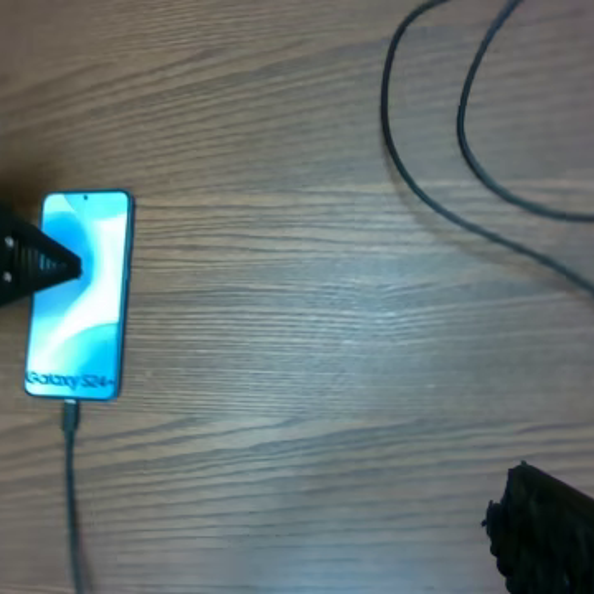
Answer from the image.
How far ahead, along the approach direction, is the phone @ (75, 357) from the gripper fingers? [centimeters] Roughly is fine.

27 cm.

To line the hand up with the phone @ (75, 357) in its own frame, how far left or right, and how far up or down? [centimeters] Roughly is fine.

13 cm left, 14 cm down.

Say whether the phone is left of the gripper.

Yes.

